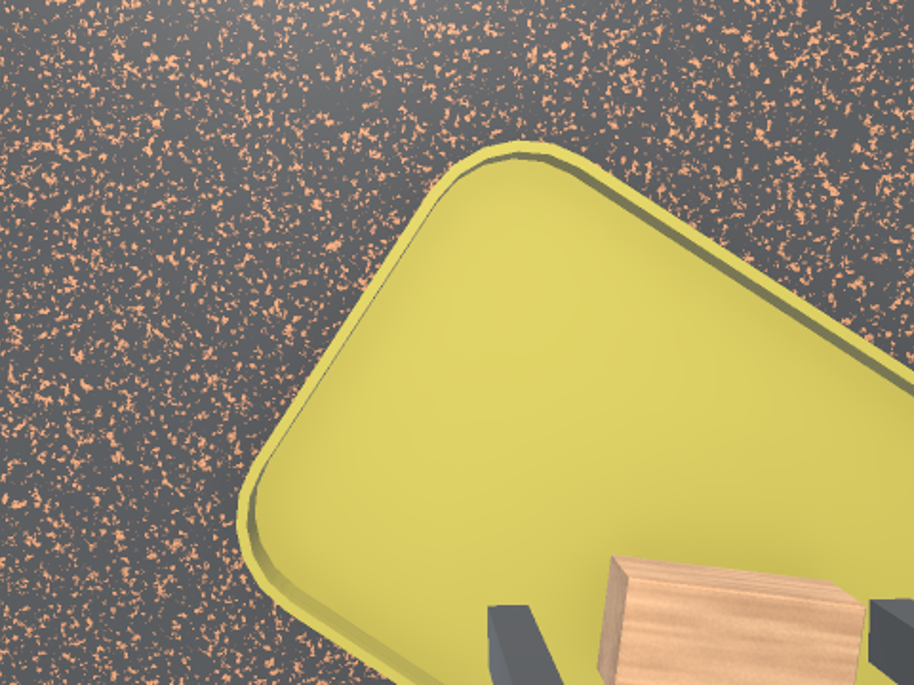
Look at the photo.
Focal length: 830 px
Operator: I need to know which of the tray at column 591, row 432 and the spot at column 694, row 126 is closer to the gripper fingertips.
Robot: The tray at column 591, row 432.
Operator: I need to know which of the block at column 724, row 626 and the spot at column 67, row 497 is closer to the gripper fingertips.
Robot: The block at column 724, row 626.
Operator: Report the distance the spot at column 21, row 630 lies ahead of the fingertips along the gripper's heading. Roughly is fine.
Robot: 3 inches.
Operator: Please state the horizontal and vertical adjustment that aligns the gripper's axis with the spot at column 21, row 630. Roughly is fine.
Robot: Left: 6 inches, then down: 1 inch.
